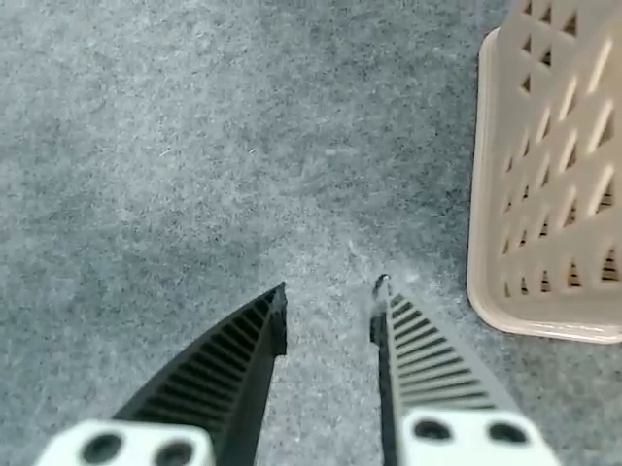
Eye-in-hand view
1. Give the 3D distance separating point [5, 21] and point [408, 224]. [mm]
239
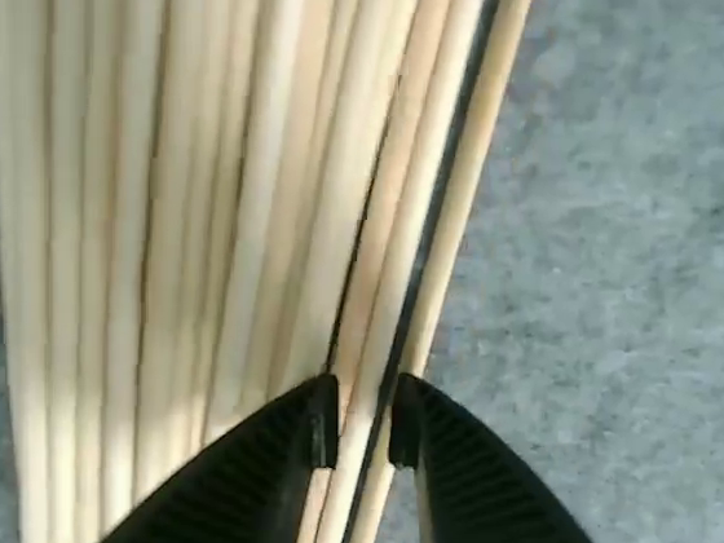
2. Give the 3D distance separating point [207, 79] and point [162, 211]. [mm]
26
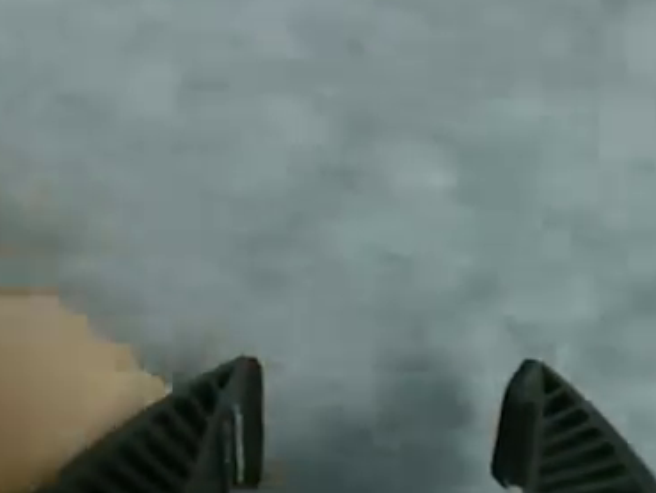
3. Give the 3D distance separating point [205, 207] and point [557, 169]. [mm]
74
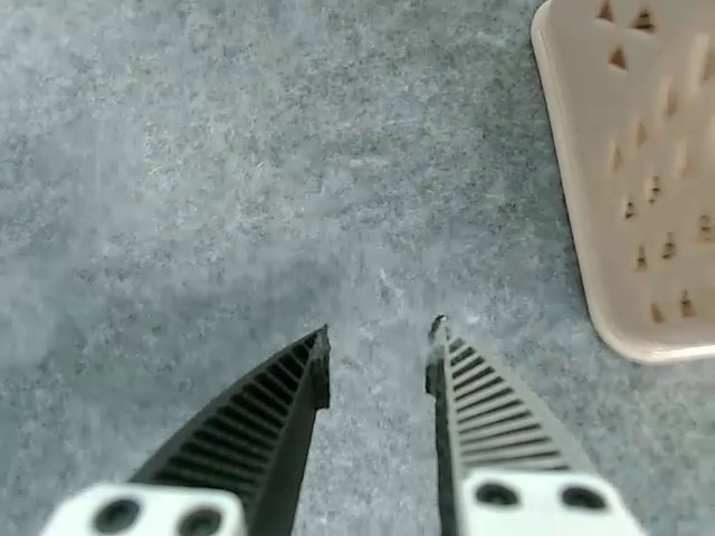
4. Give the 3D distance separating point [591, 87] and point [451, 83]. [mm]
55
